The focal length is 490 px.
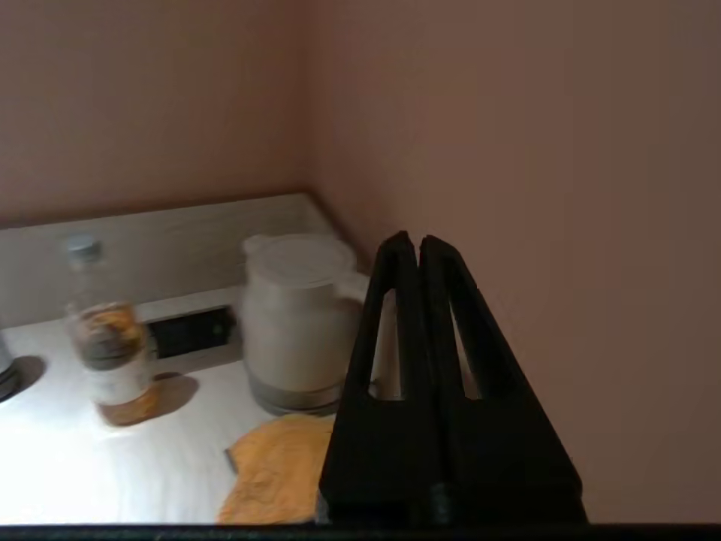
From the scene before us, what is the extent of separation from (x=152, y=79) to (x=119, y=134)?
0.084 metres

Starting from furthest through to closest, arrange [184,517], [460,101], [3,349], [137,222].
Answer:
1. [137,222]
2. [3,349]
3. [184,517]
4. [460,101]

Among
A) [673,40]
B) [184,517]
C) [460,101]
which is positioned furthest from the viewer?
[184,517]

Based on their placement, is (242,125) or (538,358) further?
(242,125)

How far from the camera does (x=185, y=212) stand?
70.9 cm

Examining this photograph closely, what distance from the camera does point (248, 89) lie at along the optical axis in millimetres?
667

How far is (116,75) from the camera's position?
60.3 cm

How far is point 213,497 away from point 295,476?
0.099 metres

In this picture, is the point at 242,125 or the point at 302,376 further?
the point at 242,125

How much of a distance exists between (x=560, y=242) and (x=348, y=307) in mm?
265

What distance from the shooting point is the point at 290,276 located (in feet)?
1.654

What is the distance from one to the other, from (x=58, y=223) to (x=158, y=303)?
175 mm

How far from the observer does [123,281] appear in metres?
0.729

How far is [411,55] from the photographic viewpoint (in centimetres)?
42.5

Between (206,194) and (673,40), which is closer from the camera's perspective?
(673,40)

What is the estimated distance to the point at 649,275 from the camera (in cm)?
24.8

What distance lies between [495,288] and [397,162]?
17.7 centimetres

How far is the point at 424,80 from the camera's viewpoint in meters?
0.412

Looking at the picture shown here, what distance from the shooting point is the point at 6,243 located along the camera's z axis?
63.9 centimetres

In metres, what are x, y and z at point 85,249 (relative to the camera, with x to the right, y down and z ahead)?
(-0.255, -0.020, 0.460)

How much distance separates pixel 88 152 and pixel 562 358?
0.621 metres

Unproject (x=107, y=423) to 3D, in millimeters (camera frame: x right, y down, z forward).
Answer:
(-293, 177, 569)

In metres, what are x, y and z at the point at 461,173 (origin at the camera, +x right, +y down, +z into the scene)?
(0.081, -0.078, 0.387)
